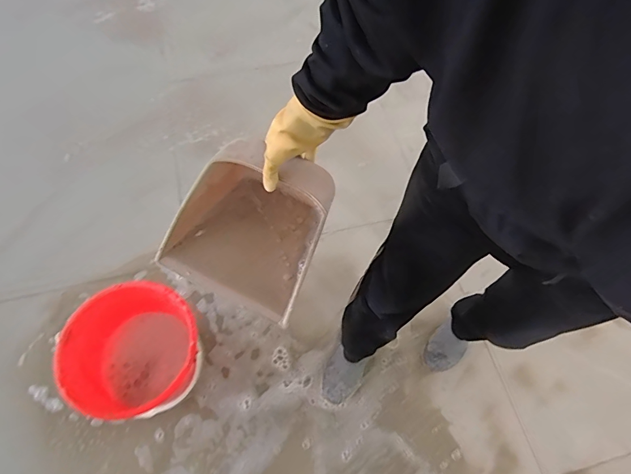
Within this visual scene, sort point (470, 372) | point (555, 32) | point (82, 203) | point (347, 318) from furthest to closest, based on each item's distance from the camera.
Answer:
point (82, 203)
point (470, 372)
point (347, 318)
point (555, 32)

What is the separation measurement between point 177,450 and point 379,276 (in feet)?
2.416

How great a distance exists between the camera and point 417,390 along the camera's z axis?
1.134 meters

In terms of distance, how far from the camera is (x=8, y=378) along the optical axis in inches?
45.81

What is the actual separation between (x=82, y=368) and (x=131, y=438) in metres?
0.289

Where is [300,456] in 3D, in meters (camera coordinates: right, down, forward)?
(-0.039, 0.573, 1.055)

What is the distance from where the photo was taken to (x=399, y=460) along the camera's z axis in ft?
3.462

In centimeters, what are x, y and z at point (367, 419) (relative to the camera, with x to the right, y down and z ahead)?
(14.3, 49.8, 110.1)

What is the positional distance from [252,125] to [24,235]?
86.4cm

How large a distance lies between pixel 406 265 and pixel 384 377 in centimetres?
55.1

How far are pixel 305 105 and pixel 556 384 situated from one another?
112.3cm

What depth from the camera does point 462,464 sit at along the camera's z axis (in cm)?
105.8

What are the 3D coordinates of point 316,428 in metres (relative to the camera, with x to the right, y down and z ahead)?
(0.002, 0.515, 1.089)

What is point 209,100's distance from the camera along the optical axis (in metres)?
1.652

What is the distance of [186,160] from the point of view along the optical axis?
1.507 meters

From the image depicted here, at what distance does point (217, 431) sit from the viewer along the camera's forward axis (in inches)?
42.38

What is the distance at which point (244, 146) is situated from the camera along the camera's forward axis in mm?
696

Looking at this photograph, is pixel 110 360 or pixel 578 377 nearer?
pixel 110 360

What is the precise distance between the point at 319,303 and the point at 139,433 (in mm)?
616

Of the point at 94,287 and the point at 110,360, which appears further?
the point at 94,287

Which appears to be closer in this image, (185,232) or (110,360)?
(185,232)

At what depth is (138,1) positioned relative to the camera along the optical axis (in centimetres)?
198.9

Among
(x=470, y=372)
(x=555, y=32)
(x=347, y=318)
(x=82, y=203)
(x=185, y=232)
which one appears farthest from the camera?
(x=82, y=203)
